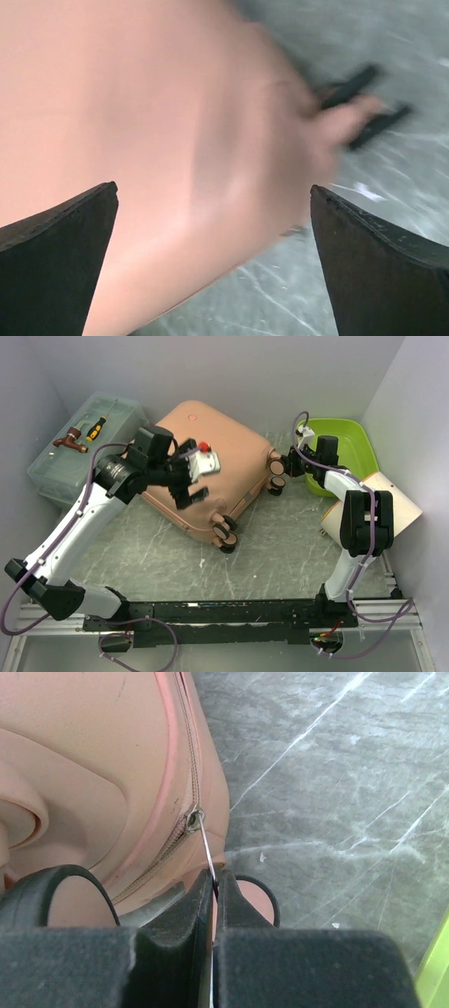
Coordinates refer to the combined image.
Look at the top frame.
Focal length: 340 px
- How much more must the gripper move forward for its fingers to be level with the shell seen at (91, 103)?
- 11.1 centimeters
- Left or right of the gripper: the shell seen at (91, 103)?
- left
